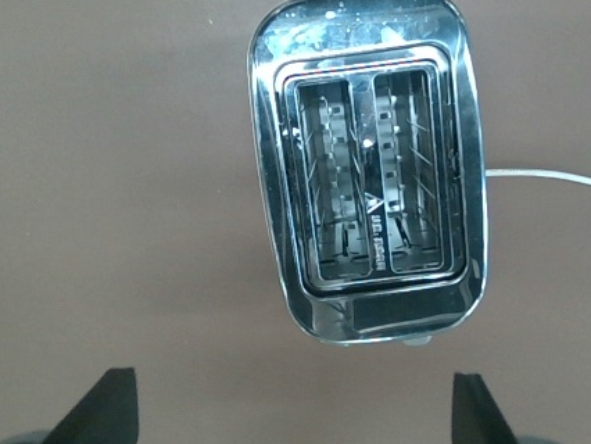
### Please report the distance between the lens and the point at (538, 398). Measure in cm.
I'd say 59.6 cm.

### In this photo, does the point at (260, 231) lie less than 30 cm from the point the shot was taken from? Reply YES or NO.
NO

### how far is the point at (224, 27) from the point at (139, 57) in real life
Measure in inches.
My estimate is 3.5 in.

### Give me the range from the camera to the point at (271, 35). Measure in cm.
Roughly 34.7 cm.

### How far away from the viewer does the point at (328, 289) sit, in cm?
Around 39.1 cm.

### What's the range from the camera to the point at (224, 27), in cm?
The point at (224, 27) sits about 52.1 cm away.

